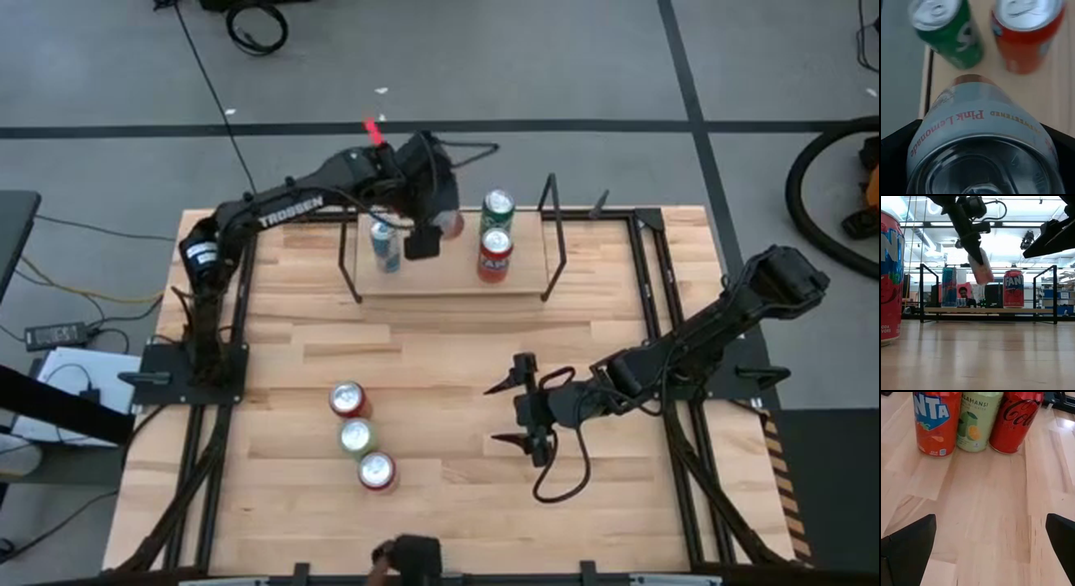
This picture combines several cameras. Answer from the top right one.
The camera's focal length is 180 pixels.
Prompt: Say how far the tool tip is from the pale Pink Lemonade can at <983, 135>. (Unit: cm)
Response: 5.4 cm

